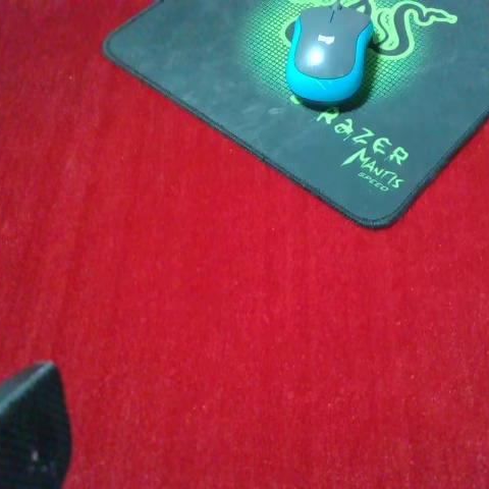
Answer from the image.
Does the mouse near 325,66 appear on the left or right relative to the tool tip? Right
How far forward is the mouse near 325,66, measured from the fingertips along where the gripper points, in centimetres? Approx. 33.7 cm
